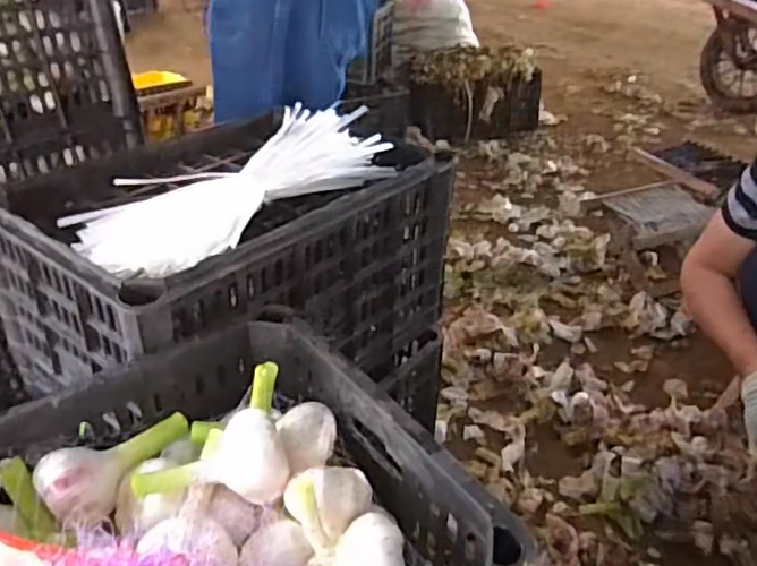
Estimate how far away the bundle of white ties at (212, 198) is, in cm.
65.3
